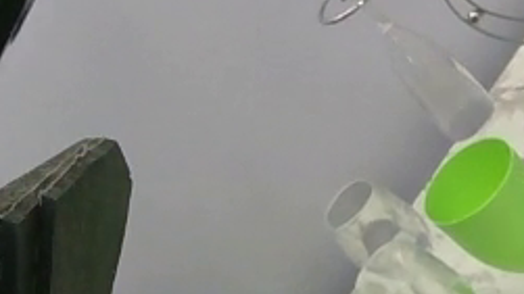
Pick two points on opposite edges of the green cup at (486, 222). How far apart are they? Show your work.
Real span: about 9.6 cm
Edge pixels: (473, 145), (494, 268)
Apparent span = sqrt((494 - 473)^2 + (268 - 145)^2) = 125 px
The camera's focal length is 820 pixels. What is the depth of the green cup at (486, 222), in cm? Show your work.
Distance = focal length * real span / apparent span = 820 * 9.6 / 125 = 63.0 cm
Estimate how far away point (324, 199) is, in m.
0.972
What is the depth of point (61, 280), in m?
0.116
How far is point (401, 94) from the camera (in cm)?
103.3
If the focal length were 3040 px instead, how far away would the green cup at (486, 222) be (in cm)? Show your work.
Distance = focal length * real span / apparent span = 3040 * 9.6 / 125 = 233.5 cm
